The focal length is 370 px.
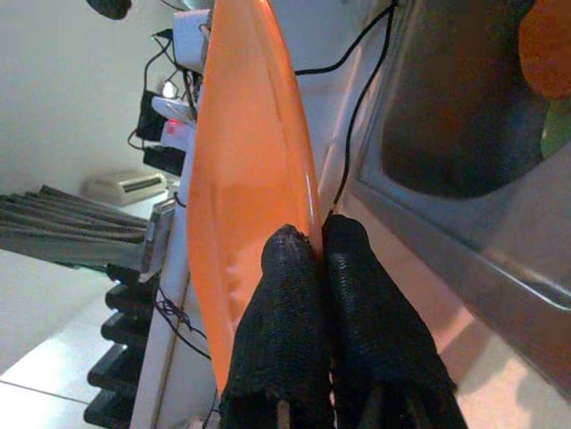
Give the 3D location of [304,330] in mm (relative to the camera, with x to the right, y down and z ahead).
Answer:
(2, 20, 62)

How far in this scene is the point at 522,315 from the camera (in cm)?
11.8

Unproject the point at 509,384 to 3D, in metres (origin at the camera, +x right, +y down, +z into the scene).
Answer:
(0.072, 0.056, 0.117)

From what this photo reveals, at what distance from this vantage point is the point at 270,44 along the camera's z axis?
0.10 m

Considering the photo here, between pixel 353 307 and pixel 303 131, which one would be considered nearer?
pixel 353 307

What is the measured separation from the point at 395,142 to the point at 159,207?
13.13 inches

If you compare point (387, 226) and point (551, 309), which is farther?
point (387, 226)

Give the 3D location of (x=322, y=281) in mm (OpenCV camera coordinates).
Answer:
(7, 15, 81)

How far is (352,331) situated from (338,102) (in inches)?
19.32

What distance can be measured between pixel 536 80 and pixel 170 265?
528 millimetres

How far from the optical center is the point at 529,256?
0.12 m

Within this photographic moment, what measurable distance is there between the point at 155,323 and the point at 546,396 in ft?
1.88

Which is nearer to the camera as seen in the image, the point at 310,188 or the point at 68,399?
the point at 310,188

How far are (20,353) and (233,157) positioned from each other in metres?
1.02

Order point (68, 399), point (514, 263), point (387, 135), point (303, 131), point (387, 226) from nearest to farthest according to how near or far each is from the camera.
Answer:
1. point (303, 131)
2. point (514, 263)
3. point (387, 226)
4. point (387, 135)
5. point (68, 399)

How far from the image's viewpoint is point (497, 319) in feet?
0.42

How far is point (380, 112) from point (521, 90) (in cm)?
15.6

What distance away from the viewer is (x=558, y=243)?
114mm

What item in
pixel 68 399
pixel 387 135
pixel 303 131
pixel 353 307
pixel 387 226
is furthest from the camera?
pixel 68 399

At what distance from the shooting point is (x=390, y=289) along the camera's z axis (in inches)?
2.70

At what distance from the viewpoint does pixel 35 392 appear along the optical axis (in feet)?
2.60

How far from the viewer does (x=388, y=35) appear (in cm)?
47.6

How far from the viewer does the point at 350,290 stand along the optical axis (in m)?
0.07
